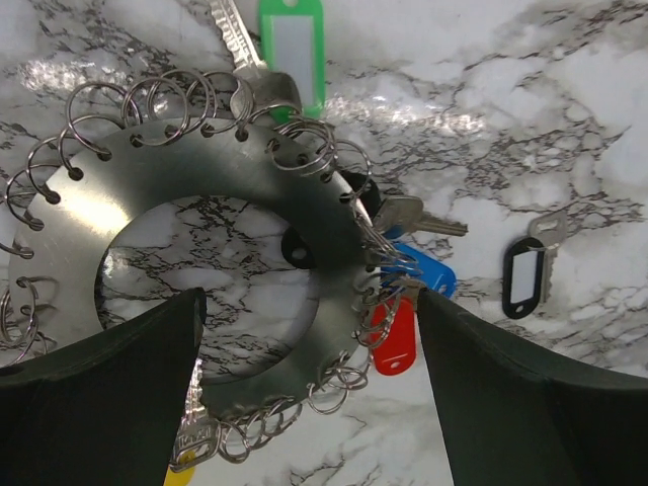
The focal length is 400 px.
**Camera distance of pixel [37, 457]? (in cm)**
6.5 centimeters

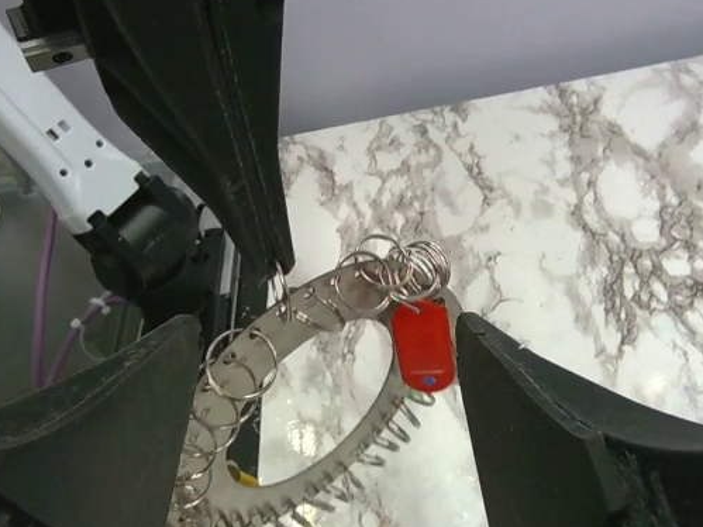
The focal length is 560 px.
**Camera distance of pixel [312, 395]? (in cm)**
45.2 centimeters

